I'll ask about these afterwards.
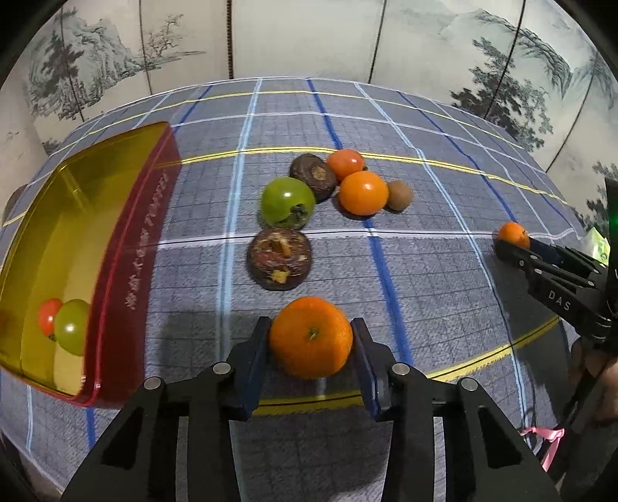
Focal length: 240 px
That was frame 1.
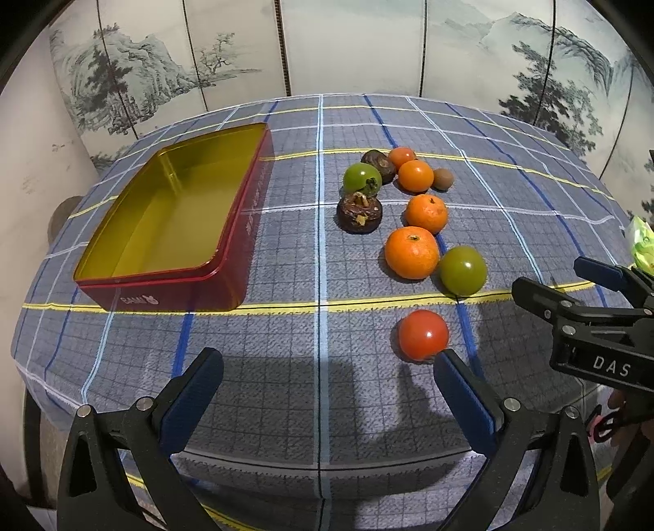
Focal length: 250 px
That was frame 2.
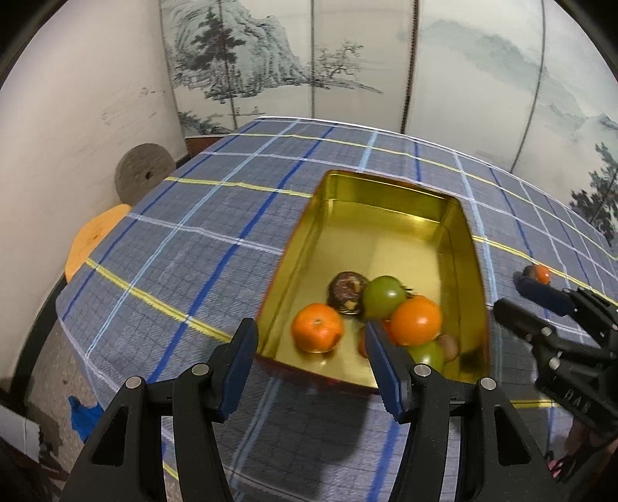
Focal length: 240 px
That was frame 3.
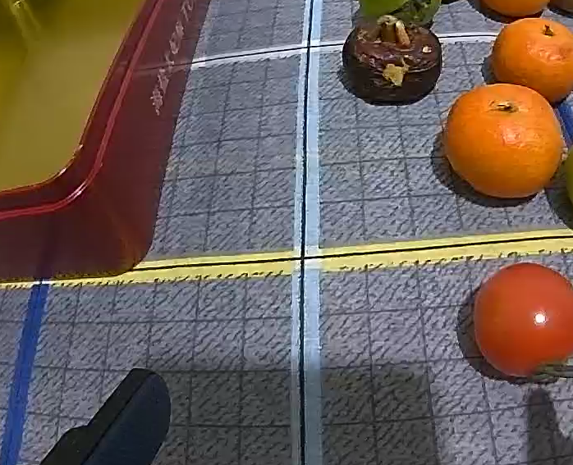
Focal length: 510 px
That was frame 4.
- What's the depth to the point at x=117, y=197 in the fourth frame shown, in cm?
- Around 15.4 cm.
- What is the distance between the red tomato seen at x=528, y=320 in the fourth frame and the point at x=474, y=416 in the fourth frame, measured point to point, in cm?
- 3.3 cm
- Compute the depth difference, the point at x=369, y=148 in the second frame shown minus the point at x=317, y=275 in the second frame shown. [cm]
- 11.4 cm, approximately.
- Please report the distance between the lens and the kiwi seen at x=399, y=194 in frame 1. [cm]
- Maybe 17.4 cm.
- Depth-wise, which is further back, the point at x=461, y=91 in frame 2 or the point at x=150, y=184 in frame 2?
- The point at x=461, y=91 in frame 2 is the more distant one.
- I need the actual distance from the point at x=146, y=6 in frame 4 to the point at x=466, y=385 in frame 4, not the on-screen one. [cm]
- Best guess: 17.5 cm.
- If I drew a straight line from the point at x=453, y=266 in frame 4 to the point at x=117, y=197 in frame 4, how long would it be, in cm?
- Approximately 10.8 cm.
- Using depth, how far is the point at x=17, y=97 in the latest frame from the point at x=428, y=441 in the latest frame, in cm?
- Roughly 26.2 cm.
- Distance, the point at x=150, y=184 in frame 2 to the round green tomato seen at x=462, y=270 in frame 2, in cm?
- Around 37.4 cm.
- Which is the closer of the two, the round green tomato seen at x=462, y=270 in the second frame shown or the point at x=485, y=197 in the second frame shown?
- The round green tomato seen at x=462, y=270 in the second frame shown.
